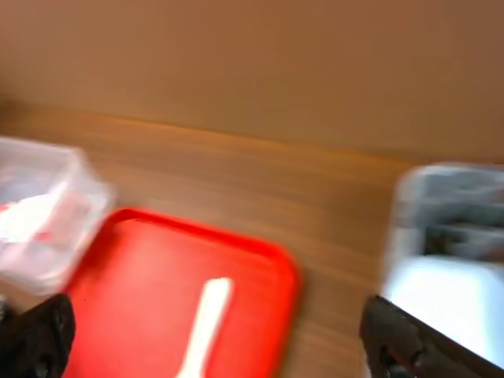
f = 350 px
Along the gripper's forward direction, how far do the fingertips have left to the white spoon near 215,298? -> 0.236 m
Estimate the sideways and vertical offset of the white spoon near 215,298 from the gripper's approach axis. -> left 0.005 m; down 0.213 m
